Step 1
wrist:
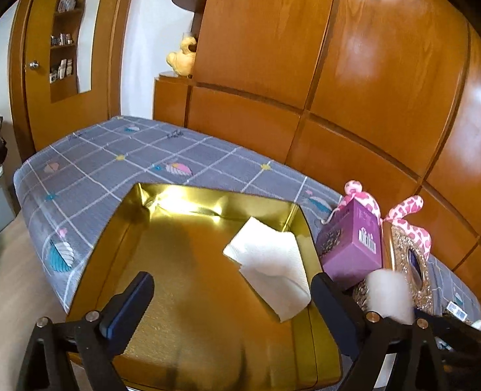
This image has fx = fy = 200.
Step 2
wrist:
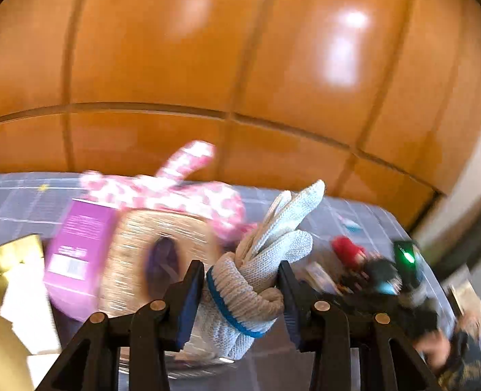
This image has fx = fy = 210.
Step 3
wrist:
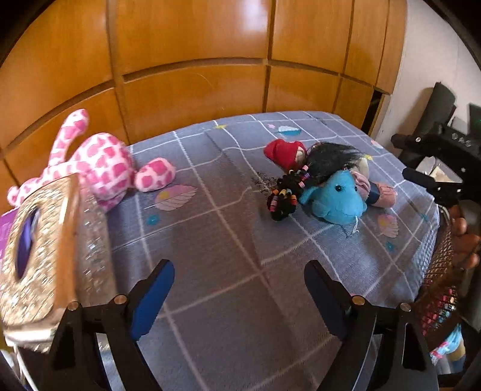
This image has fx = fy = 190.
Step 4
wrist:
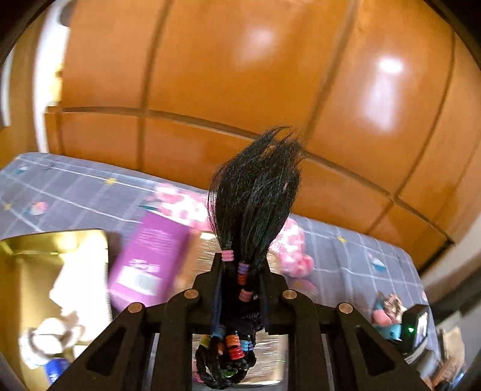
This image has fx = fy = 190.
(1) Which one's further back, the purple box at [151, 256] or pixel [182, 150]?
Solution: pixel [182, 150]
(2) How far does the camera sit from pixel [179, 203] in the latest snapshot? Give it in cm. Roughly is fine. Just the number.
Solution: 25
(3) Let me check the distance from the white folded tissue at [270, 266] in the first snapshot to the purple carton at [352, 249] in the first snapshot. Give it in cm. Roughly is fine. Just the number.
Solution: 11
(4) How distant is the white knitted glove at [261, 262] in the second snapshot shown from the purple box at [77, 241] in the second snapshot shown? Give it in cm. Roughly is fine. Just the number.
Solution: 19
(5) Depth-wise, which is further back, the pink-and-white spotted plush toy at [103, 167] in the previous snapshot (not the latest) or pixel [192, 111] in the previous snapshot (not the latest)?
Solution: pixel [192, 111] in the previous snapshot (not the latest)
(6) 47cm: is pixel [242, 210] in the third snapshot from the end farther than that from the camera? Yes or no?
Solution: No
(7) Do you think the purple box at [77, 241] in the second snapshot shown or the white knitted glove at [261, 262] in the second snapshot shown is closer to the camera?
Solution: white knitted glove
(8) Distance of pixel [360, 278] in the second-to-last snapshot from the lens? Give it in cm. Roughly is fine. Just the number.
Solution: 18
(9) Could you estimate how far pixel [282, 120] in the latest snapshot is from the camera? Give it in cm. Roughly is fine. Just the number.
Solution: 36
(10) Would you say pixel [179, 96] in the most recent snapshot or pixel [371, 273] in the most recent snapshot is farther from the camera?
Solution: pixel [371, 273] in the most recent snapshot
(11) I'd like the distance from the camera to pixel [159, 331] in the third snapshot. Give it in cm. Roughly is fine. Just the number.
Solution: 14
